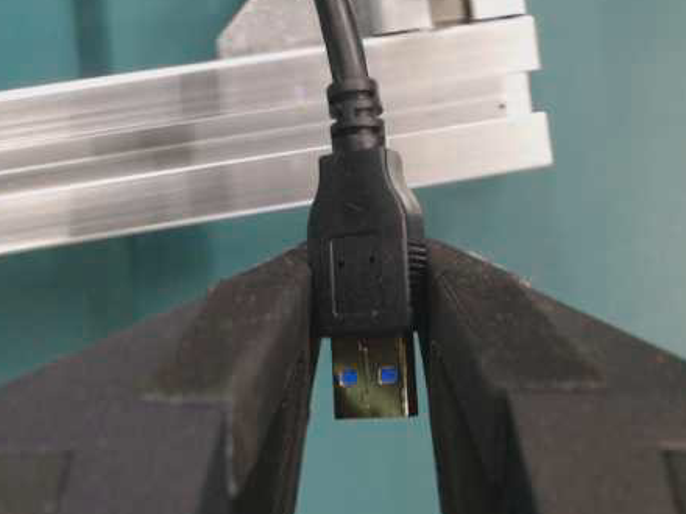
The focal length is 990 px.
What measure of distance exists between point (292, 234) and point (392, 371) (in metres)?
0.080

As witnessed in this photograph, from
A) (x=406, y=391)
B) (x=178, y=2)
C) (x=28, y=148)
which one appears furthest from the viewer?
(x=178, y=2)

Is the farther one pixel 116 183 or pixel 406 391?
pixel 116 183

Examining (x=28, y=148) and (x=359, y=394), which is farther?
(x=28, y=148)

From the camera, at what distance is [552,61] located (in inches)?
8.27

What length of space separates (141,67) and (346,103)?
0.242ft

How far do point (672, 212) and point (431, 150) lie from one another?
0.226 ft

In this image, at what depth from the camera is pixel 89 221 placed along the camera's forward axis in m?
0.169

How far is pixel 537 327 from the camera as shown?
9.4cm

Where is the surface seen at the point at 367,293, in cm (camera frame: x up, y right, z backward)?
(-0.5, 0.3, -12.7)

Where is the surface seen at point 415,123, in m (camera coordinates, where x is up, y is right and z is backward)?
(0.024, 0.013, -0.176)

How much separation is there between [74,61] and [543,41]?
3.82 inches

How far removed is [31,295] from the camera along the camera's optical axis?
20.0 cm

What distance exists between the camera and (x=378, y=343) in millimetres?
128

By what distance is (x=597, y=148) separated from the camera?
0.213m

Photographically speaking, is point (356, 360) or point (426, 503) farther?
point (426, 503)

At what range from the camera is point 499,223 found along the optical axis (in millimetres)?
211

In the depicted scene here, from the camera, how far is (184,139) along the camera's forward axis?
0.171 m

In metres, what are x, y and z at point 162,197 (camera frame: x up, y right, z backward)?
(0.010, -0.031, -0.171)

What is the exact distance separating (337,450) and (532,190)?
0.069 meters

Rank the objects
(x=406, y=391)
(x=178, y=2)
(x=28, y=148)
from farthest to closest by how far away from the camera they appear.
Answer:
(x=178, y=2) → (x=28, y=148) → (x=406, y=391)

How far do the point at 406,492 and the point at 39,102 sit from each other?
0.112 meters

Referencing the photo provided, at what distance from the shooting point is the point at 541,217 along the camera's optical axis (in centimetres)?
21.2
